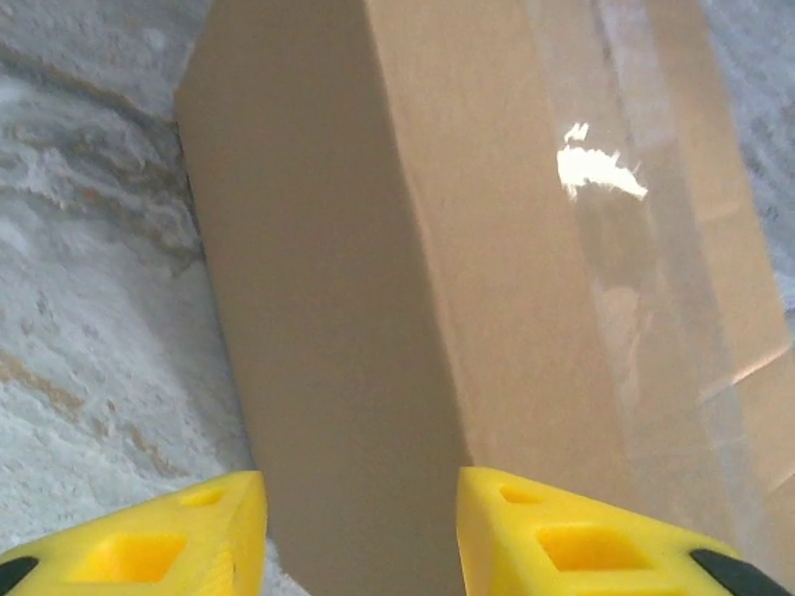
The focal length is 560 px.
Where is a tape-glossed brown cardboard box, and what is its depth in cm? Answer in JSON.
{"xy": [482, 237], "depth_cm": 12.6}
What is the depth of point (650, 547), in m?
0.063
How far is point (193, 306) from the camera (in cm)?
25.7
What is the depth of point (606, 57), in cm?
14.7
